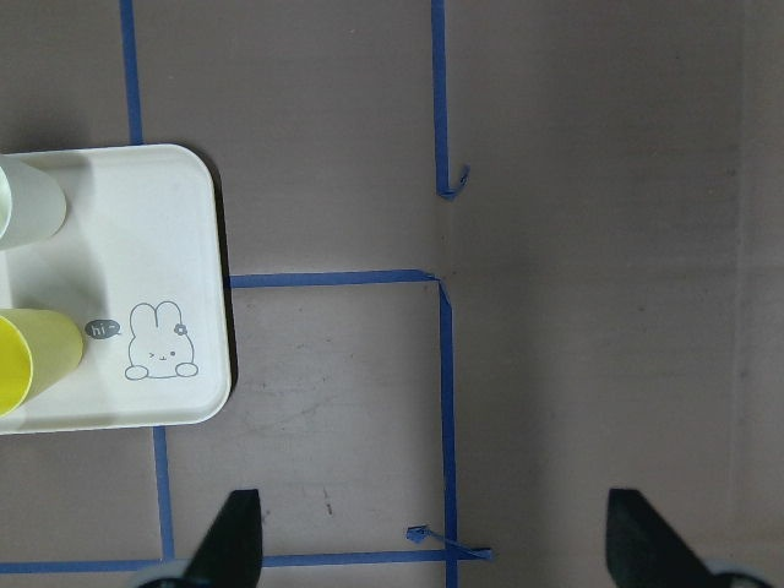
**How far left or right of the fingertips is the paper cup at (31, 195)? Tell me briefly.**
Just about 27 cm left.

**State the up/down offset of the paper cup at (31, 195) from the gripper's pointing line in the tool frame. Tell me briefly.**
Target offset 10 cm up.

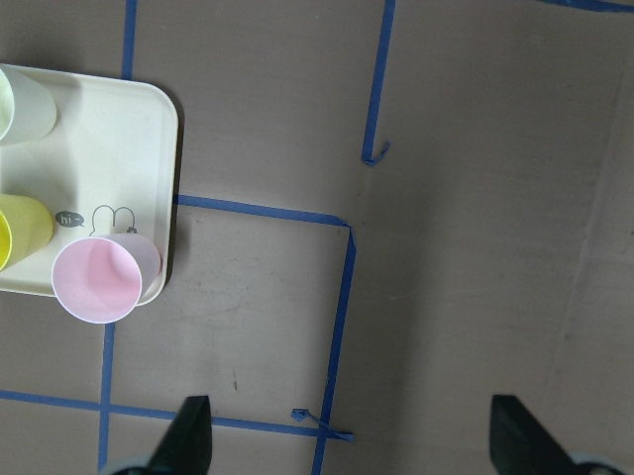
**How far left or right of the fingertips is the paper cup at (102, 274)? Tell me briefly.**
Just about 23 cm left.

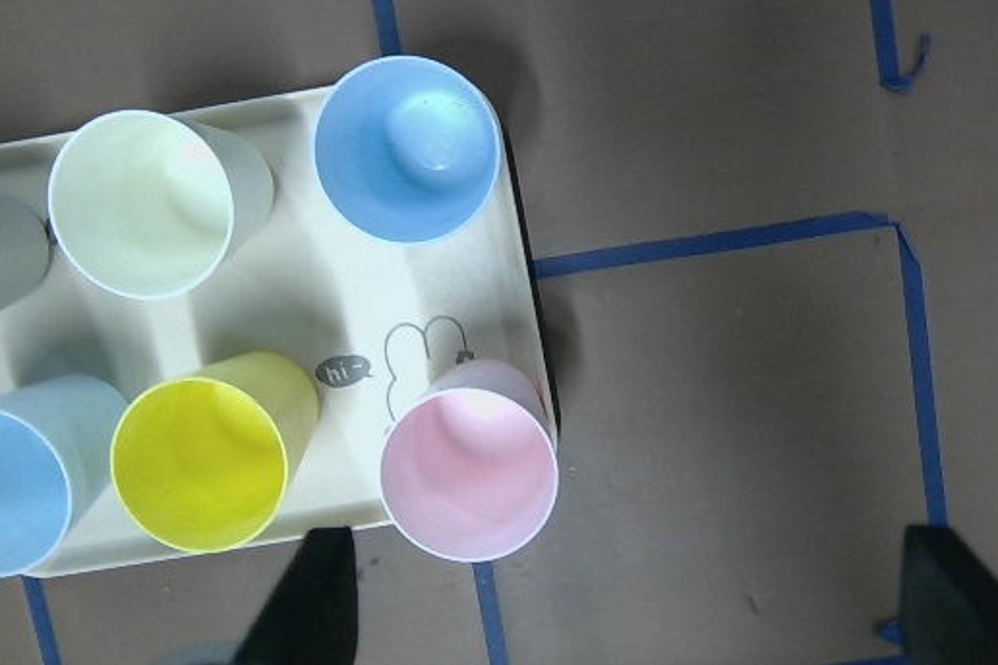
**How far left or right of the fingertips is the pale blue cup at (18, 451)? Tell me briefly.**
Just about 27 cm left.

